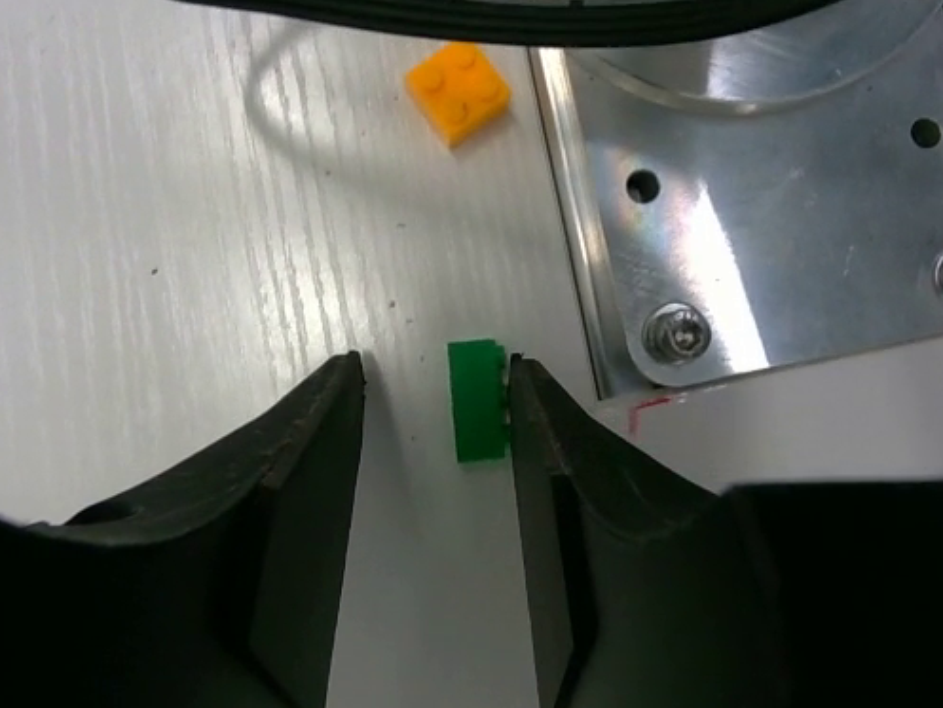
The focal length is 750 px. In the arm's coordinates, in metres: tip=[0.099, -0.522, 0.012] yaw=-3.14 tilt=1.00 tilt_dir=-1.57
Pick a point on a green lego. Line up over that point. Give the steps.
Green lego: at (479, 361)
Spot straight below the gripper: (433, 378)
Error right in the picture ≈ 0.009 m
Error up in the picture ≈ 0.003 m
Picture right, in the arm's axes = (cos(yaw), sin(yaw)) = (cos(-3.14), sin(-3.14)) = (-1.000, -0.002)
Picture up, in the arm's axes = (-sin(yaw), cos(yaw)) = (0.002, -1.000)
Move = error right × picture right + error up × picture up = 0.009 × (-1.000, -0.002) + 0.003 × (0.002, -1.000) = (-0.009, -0.003) m
New position = tip + move = (0.099, -0.522) + (-0.009, -0.003) = (0.090, -0.525) m
Distance to move = √((-0.009)² + (-0.003)²) = 0.009 m
Already lined up (within 0.02 m)? 0.009 < 0.02, so yes
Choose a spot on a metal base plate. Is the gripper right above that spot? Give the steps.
Metal base plate: at (803, 219)
Spot straight below the gripper: (433, 378)
Error right in the picture ≈ 0.072 m
Error up in the picture ≈ 0.030 m
Picture right, in the arm's axes = (cos(yaw), sin(yaw)) = (cos(-3.14), sin(-3.14)) = (-1.000, -0.002)
Picture up, in the arm's axes = (-sin(yaw), cos(yaw)) = (0.002, -1.000)
Move = error right × picture right + error up × picture up = 0.072 × (-1.000, -0.002) + 0.030 × (0.002, -1.000) = (-0.072, -0.030) m
New position = tip + move = (0.099, -0.522) + (-0.072, -0.030) = (0.027, -0.552) m
Distance to move = √((-0.072)² + (-0.030)²) = 0.078 m
Lined up (within 0.02 m)? 0.078 ≥ 0.02, so no
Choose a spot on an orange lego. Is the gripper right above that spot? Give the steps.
Orange lego: at (456, 86)
Spot straight below the gripper: (433, 378)
Error right in the picture ≈ 0.005 m
Error up in the picture ≈ 0.058 m
Picture right, in the arm's axes = (cos(yaw), sin(yaw)) = (cos(-3.14), sin(-3.14)) = (-1.000, -0.002)
Picture up, in the arm's axes = (-sin(yaw), cos(yaw)) = (0.002, -1.000)
Move = error right × picture right + error up × picture up = 0.005 × (-1.000, -0.002) + 0.058 × (0.002, -1.000) = (-0.005, -0.058) m
New position = tip + move = (0.099, -0.522) + (-0.005, -0.058) = (0.094, -0.580) m
Distance to move = √((-0.005)² + (-0.058)²) = 0.058 m
Lined up (within 0.02 m)? 0.058 ≥ 0.02, so no
